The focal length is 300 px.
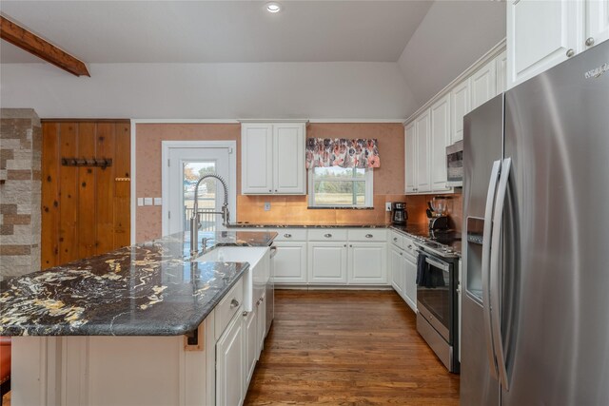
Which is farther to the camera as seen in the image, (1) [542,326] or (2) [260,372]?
(2) [260,372]

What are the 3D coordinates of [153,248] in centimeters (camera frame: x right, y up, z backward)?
(-104, -31, -204)

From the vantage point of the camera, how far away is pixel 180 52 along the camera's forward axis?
11.8ft

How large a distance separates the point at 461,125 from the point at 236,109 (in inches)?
119

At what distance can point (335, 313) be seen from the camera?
3.26 metres

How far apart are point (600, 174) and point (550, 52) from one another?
2.06ft

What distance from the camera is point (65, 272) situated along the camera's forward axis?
1388mm

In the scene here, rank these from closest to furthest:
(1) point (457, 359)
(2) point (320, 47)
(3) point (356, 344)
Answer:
(1) point (457, 359)
(3) point (356, 344)
(2) point (320, 47)

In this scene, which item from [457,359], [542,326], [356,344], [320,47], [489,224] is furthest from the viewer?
[320,47]

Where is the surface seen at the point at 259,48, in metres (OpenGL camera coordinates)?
(-0.53, 1.82, -3.49)

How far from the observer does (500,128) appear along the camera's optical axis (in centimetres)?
121

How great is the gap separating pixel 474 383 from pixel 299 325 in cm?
177

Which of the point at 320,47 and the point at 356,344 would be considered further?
the point at 320,47

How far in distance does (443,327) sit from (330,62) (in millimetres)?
3323

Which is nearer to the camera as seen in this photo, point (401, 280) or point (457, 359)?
point (457, 359)

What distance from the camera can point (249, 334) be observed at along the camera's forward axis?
183 cm

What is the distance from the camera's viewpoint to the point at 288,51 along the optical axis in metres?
3.59

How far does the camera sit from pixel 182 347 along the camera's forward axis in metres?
1.03

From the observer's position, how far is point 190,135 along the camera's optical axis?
4504mm

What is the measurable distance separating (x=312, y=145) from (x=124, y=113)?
2811 mm

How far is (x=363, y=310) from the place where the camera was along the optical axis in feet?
11.0

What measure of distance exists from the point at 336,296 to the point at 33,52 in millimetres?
4556

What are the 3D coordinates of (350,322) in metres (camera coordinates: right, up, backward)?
(0.47, -1.21, -3.01)
